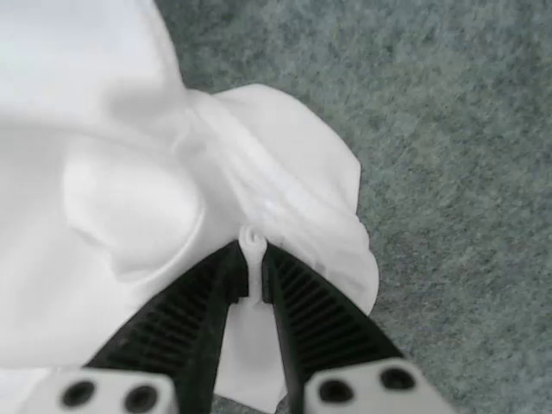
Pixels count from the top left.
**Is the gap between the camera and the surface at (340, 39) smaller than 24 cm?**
yes

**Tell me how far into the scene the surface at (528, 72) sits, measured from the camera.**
roughly 11.5 cm

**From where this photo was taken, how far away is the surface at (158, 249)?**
roughly 11.5 cm

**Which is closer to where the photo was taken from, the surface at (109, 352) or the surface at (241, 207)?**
the surface at (109, 352)

